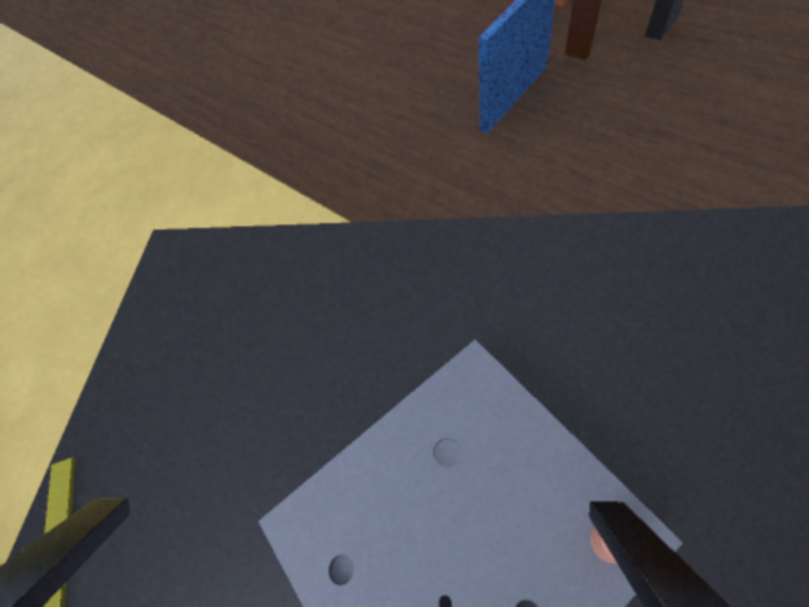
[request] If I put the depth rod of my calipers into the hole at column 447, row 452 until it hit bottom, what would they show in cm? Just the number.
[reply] 0.4
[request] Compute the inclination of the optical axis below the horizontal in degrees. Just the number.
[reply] 60
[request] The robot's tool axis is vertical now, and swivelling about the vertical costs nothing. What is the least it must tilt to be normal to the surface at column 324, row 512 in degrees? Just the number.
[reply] 0
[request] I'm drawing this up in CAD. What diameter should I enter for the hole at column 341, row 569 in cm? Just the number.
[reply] 1.5
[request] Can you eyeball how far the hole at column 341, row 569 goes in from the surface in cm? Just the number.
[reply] 0.7
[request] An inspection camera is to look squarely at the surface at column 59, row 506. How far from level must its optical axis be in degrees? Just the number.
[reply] 89
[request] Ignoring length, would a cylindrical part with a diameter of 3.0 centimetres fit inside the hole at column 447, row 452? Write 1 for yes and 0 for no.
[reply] 0
